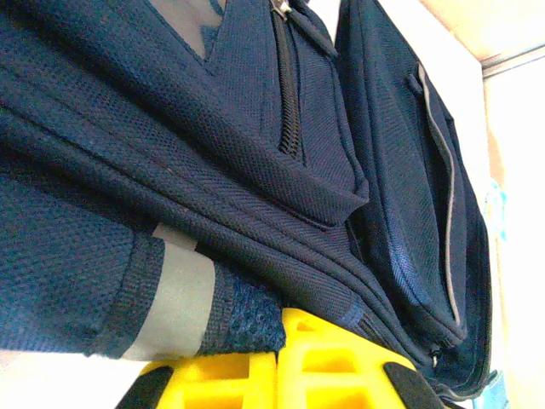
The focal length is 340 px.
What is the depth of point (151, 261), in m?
0.058
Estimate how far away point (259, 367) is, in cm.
6.3
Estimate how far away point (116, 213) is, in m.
0.064
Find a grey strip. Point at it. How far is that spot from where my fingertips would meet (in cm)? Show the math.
Where the fingertips would meet: at (278, 328), depth ≈ 9.4 cm
Grey strip: at (174, 302), depth ≈ 5.8 cm
Ahead = object depth − fingertip depth = 5.8 − 9.4 = -3.6 cm
Right of the fingertips ≈ -1.9 cm
Down from the fingertips ≈ -1.8 cm
Distance = √(ahead² + right² + down²) = √((-3.6)² + (-1.9)² + (-1.8)²) = 4.5 cm
